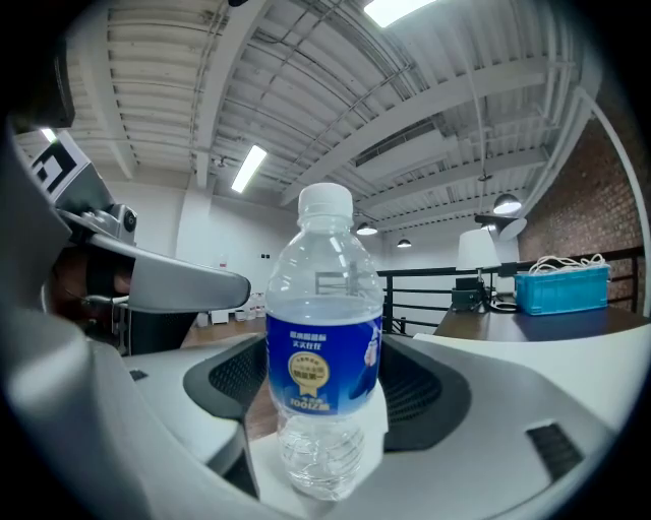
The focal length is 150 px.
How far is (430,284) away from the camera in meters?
3.915

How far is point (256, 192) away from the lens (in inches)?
119.02

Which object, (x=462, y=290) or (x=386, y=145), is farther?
(x=386, y=145)

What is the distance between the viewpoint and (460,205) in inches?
122.75

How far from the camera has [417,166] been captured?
1990mm

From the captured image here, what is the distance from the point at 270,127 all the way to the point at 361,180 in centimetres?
195.3

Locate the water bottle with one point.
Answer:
[323,336]

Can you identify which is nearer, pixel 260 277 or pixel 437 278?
pixel 260 277

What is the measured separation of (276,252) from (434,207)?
170.63 inches

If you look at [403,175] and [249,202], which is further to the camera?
[249,202]

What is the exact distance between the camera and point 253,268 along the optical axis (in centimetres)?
300.2

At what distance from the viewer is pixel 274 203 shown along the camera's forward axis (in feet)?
10.701

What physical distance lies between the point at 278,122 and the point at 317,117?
1.686 feet

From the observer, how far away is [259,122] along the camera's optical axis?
1506 mm

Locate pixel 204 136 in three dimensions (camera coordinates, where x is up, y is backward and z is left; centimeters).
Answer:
(153.7, -131.5, 150.4)

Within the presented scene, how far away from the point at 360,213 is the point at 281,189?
2.075 metres

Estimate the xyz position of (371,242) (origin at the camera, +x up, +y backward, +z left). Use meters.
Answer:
(0.593, -5.237, -1.630)

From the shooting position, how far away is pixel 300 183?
8.687 feet
